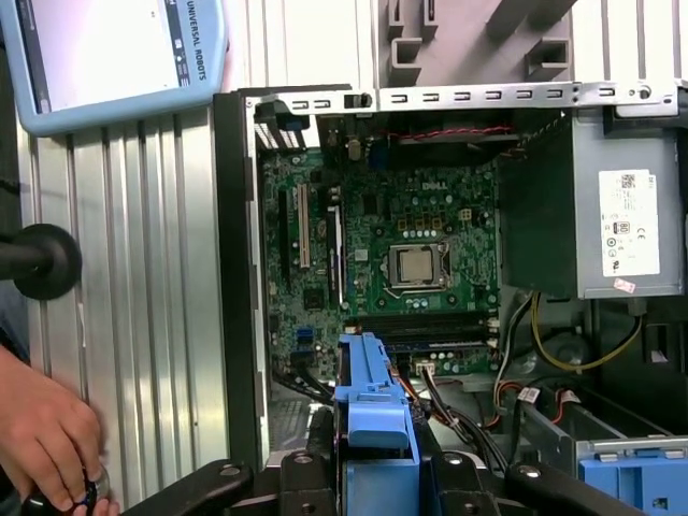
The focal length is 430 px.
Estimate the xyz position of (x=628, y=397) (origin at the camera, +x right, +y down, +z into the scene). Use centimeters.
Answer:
(26.9, 12.7, 39.8)

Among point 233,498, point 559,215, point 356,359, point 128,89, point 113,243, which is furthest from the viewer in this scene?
point 113,243

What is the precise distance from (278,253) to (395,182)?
144 millimetres

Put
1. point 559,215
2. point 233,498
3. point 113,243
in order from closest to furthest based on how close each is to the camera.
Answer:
point 233,498, point 559,215, point 113,243

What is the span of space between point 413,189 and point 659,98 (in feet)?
0.713

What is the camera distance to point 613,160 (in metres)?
0.311

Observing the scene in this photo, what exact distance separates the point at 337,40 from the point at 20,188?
1.259 feet

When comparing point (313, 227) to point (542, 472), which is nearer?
point (542, 472)

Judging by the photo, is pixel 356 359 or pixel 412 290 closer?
pixel 356 359

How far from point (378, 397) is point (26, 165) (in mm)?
511

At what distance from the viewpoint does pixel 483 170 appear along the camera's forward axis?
1.475 ft

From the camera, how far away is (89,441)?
44.1 centimetres

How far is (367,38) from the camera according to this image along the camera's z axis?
458 millimetres

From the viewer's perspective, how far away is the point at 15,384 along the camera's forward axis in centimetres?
43.6

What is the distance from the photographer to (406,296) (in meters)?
0.452

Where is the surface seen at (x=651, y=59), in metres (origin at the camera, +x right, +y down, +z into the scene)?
(0.339, -0.224, 0.463)

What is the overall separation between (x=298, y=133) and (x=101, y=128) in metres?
0.238

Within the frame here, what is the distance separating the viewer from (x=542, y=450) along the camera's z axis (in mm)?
362

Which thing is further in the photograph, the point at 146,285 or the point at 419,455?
the point at 146,285

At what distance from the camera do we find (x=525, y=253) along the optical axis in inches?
15.81

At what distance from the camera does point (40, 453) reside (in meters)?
0.407

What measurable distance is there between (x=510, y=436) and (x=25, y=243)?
541 millimetres

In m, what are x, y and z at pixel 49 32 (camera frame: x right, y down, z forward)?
(-0.304, -0.237, 0.434)
